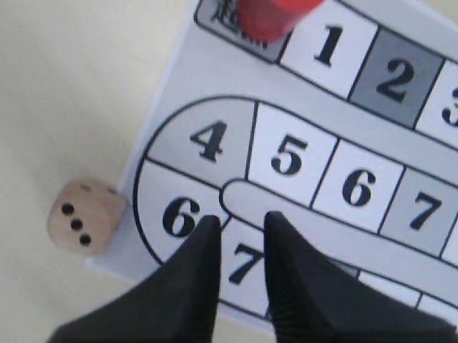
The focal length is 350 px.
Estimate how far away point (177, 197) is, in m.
0.203
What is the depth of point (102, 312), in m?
0.062
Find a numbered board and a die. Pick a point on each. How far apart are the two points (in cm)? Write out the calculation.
Numbered board: pixel (325, 125), depth ≈ 21.1 cm
Die: pixel (88, 209), depth ≈ 16.8 cm
Gap across the image ≈ 13.2 cm
Depth gap = 21.1 − 16.8 = 4.3 cm
Distance = √(gap across the image² + depth gap²) = √(13.2² + 4.3²) = 13.9 cm
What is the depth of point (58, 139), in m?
0.191
